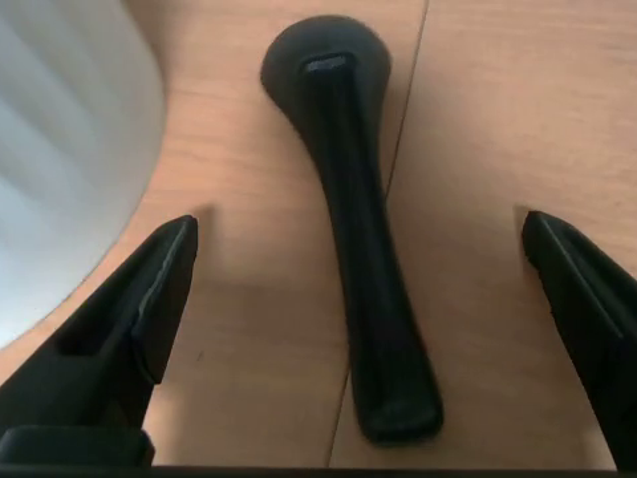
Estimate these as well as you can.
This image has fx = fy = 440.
**Guess how far the black utensil seen at column 358, row 227 is from the lens. Use centimeters.**
14.1 centimeters

**Determine the distance from pixel column 264, row 395 to the black utensil seen at column 358, row 227. Use centimeters.**
6.1 centimeters

**distance camera pixel column 264, row 395
Use centimeters.**
13.8 centimeters

